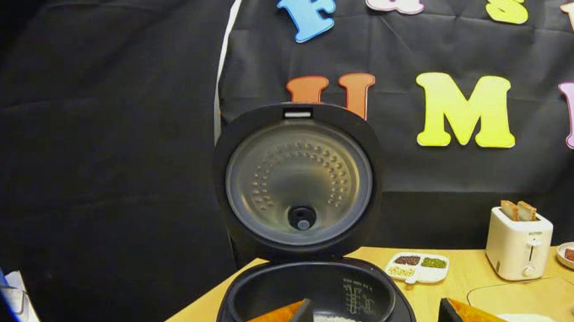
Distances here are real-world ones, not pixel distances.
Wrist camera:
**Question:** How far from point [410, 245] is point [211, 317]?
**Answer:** Approx. 27.6 inches.

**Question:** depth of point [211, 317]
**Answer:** Approx. 16.9 inches.

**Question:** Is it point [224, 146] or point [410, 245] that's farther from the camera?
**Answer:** Point [410, 245].

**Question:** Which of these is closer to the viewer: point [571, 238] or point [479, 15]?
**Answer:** Point [571, 238].

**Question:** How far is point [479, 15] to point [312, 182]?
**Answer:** Approx. 39.8 inches.

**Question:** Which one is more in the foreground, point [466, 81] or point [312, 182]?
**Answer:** Point [312, 182].

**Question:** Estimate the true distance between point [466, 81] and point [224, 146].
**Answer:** Approx. 33.3 inches.

